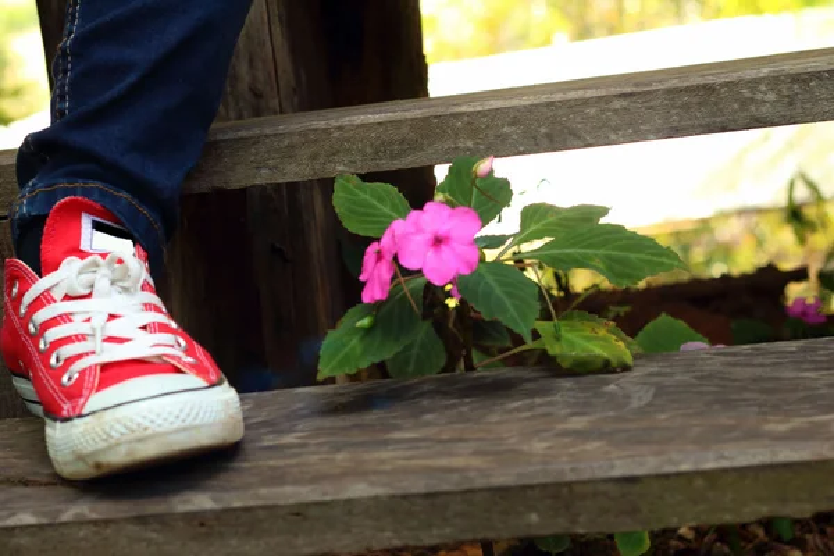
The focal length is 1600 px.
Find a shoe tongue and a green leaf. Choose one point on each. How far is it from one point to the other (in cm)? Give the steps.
Shoe tongue: pixel (81, 234), depth ≈ 91.6 cm
Green leaf: pixel (608, 253), depth ≈ 92.7 cm
Offset in the image plane ≈ 30.3 cm
Depth offset = 92.7 - 91.6 = 1.1 cm
Total distance = √(offset in the image plane² + depth offset²) = √(30.3² + 1.1²) = 30.3 cm
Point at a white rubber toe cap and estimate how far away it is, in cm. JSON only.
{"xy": [142, 389], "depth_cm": 81.4}
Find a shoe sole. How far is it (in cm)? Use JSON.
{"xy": [142, 432], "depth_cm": 79.7}
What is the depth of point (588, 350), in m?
0.919
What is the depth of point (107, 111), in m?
0.949
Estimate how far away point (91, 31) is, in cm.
95.1
